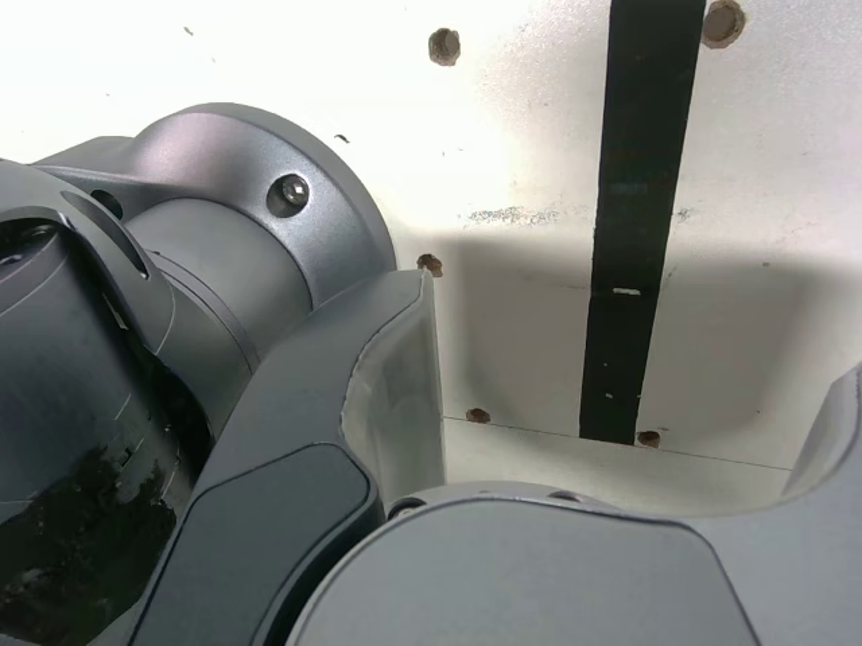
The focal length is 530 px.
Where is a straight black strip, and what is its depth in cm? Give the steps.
Location: (640, 202)
Edges: (596, 213), (670, 223)
Size in the image = √((670 − 596)² + (223 − 213)²) = 75 px
True size ≈ 2.0 cm
Depth = focal length × true size / size in the image = 530 × 2.0 / 75 = 14.1 cm
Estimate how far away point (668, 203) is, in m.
0.142
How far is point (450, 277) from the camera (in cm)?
17.6
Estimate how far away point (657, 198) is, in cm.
14.2
